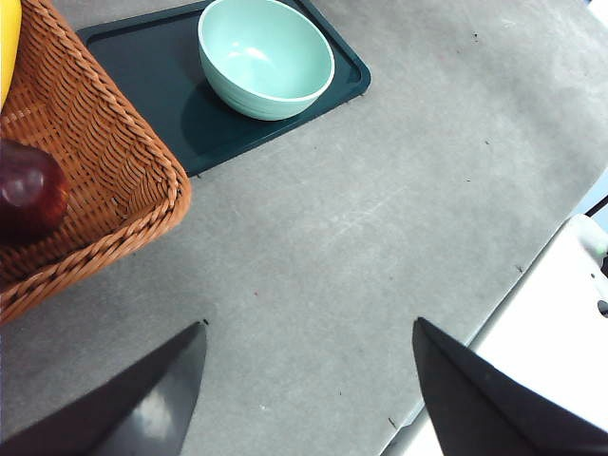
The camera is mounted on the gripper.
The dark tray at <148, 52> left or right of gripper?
left
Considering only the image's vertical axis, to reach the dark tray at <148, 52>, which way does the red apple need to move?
up
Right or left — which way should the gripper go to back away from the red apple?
right
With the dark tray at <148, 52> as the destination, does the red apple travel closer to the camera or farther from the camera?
farther
